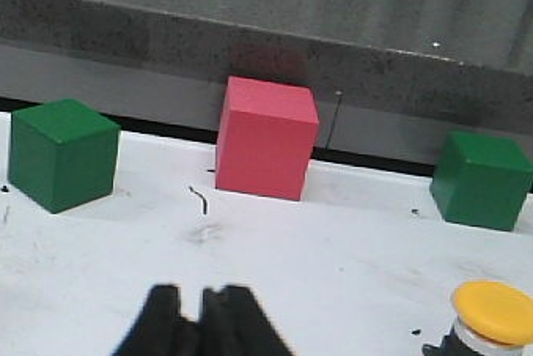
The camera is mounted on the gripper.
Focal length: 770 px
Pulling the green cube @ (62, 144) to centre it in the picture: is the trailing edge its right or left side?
Left
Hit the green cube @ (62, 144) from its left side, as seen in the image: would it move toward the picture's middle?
Yes
